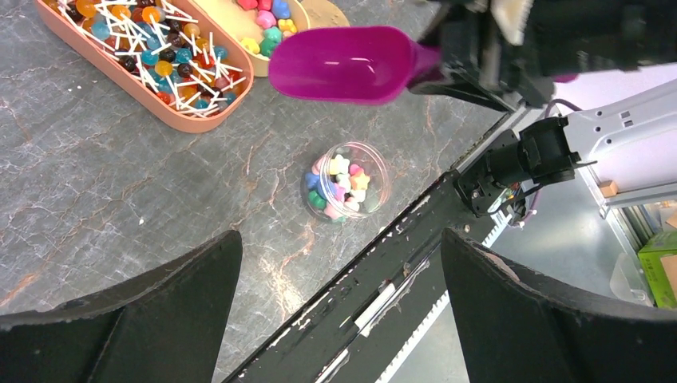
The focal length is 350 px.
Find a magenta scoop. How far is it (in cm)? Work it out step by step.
Location: (351, 64)
Endpoints: (269, 65), (433, 65)
Size in pixels = 433 - 269 = 164 px
True size ≈ 13.1 cm
Depth = focal length · true size / size in pixels = 350 · 13.1 / 164 = 28.0 cm
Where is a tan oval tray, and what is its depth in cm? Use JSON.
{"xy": [189, 124], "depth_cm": 31.5}
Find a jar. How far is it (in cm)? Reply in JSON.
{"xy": [346, 179], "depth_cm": 40.4}
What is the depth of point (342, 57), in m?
0.275
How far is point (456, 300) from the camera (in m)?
0.127
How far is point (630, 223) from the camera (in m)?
0.787
